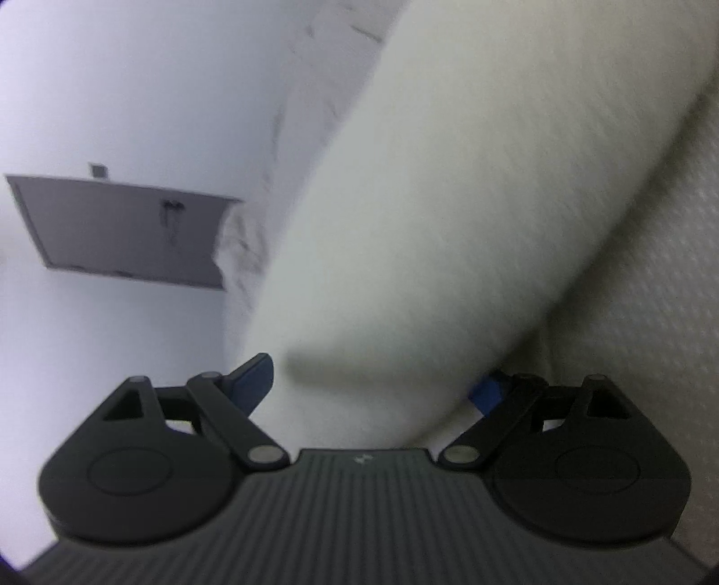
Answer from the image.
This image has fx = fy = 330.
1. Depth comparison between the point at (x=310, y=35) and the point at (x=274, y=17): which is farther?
the point at (x=274, y=17)
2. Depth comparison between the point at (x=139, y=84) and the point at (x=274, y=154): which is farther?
the point at (x=139, y=84)
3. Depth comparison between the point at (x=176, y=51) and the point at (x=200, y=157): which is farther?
the point at (x=200, y=157)
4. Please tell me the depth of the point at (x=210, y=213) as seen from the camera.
roughly 64.0 in
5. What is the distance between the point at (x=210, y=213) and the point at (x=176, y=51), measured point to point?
roughly 37.2 in
